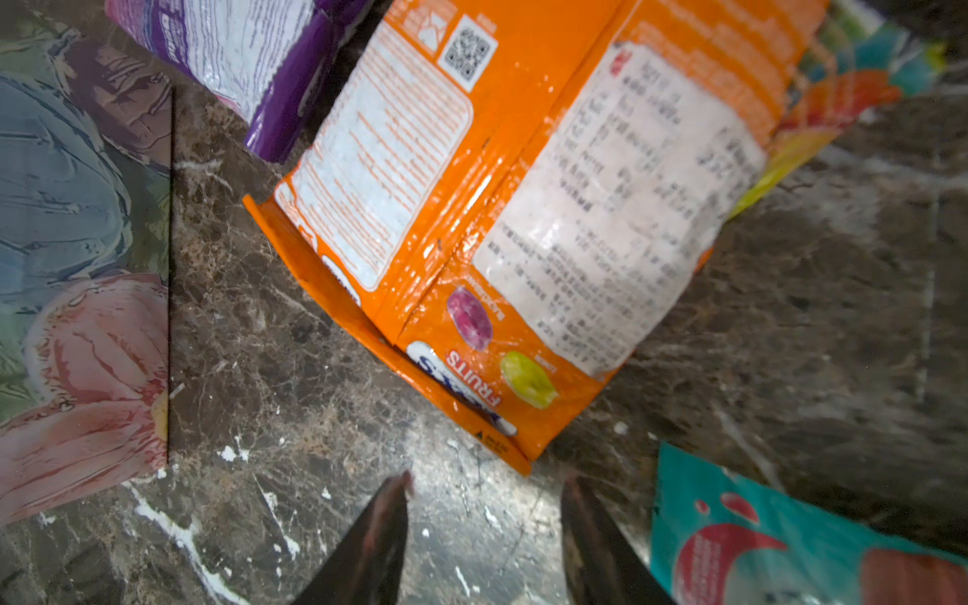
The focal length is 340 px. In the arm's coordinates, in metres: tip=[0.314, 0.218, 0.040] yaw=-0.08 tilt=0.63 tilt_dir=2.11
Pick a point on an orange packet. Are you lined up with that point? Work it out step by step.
Orange packet: pixel (495, 215)
Spot straight below the gripper: (499, 468)
Offset right in the picture ≈ 0.007 m
Offset up in the picture ≈ 0.071 m
Picture right, in the arm's axes = (cos(yaw), sin(yaw)) = (cos(-0.08), sin(-0.08)) = (0.997, -0.080)
Picture up, in the arm's axes = (-sin(yaw), cos(yaw)) = (0.080, 0.997)
Move = offset right · picture right + offset up · picture up = 0.007 · (0.997, -0.080) + 0.071 · (0.080, 0.997) = (0.013, 0.070) m
Goal = tip + move = (0.314, 0.218) + (0.013, 0.070) = (0.327, 0.288) m
Length of the move = √(0.013² + 0.070²) = 0.071 m
Lined up (within 0.02 m)? 0.071 ≥ 0.02, so no
